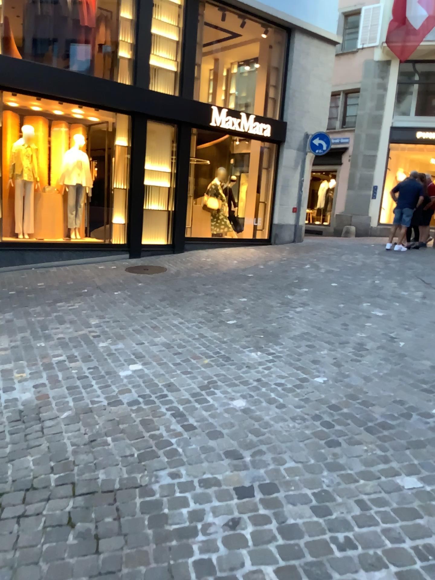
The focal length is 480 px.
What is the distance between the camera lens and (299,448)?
2.52 meters

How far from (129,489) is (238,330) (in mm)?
2587

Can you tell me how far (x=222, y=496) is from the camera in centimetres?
214

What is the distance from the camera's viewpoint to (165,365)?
3.81 metres

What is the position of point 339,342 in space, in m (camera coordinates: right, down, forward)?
(1.10, 0.52, 4.29)

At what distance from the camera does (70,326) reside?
4957 millimetres

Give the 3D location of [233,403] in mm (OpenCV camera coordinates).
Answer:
(107, 768, 3074)

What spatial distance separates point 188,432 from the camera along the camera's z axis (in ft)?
8.90

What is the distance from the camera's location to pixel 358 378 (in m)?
3.44

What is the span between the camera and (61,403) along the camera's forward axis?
10.3 feet

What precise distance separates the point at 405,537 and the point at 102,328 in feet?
11.8

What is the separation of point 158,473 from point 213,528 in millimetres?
471

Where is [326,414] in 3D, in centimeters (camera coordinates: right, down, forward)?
(66, 79, 289)

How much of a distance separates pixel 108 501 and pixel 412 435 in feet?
5.38

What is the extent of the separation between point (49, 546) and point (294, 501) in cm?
102

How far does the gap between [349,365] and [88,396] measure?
6.43 ft

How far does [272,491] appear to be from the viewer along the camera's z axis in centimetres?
216

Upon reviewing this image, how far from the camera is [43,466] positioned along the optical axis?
7.89 feet
